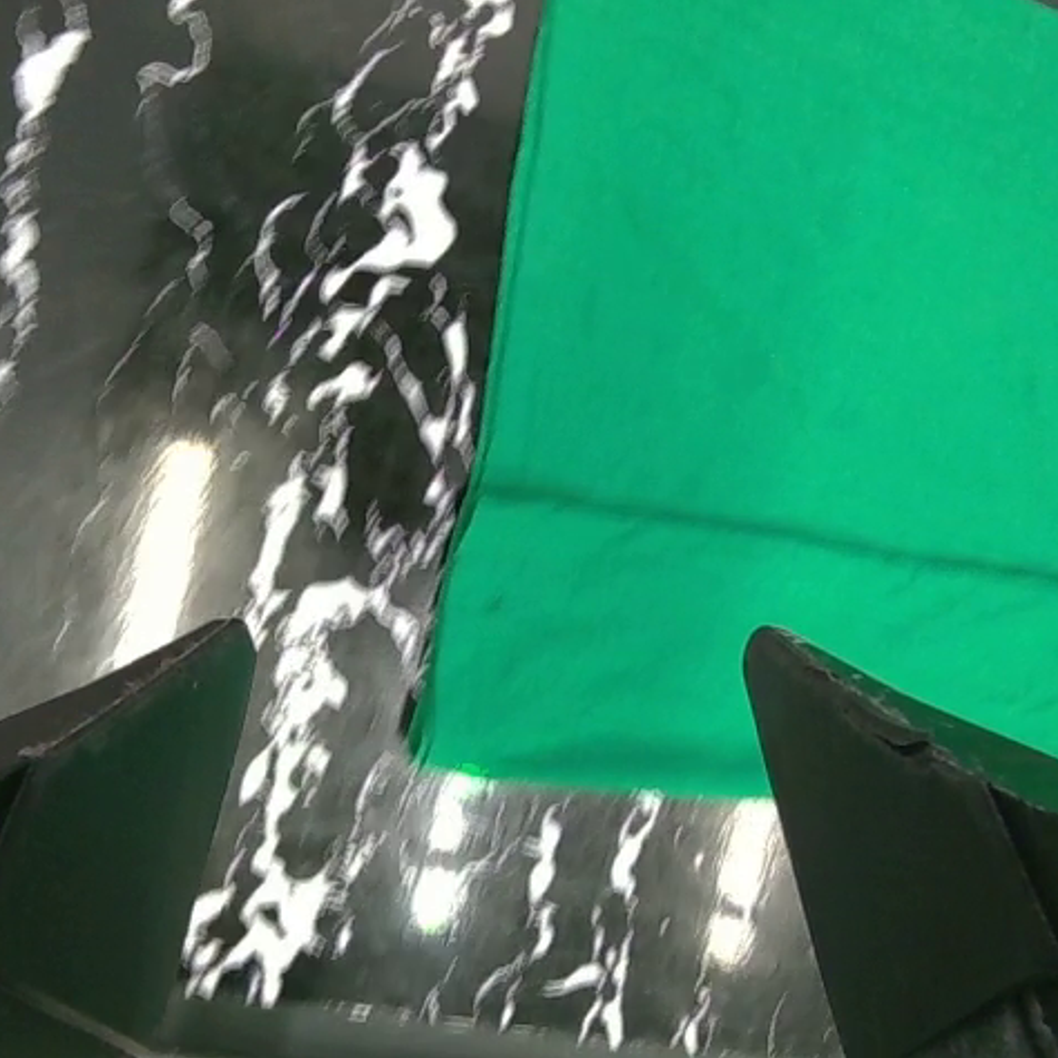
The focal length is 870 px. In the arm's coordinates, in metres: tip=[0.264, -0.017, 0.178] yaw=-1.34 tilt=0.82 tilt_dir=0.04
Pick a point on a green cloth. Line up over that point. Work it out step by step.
Green cloth: pixel (855, 353)
Spot straight below the gripper: (411, 556)
Error right in the image ~ 0.172 m
Error up in the image ~ 0.079 m
Image right, in the arm's axes = (cos(yaw), sin(yaw)) = (cos(-1.34), sin(-1.34)) = (0.229, -0.973)
Image up, in the arm's axes = (-sin(yaw), cos(yaw)) = (0.973, 0.229)
Move = error right * image right + error up * image up = 0.172 * (0.229, -0.973) + 0.079 * (0.973, 0.229) = (0.116, -0.149) m
Goal = tip + move = (0.264, -0.017) + (0.116, -0.149) = (0.380, -0.166) m
Distance to move = sqrt(0.116**2 + (-0.149)**2) = 0.189 m
Lined up before the move (within 0.02 m)? 0.189 >= 0.02, so no
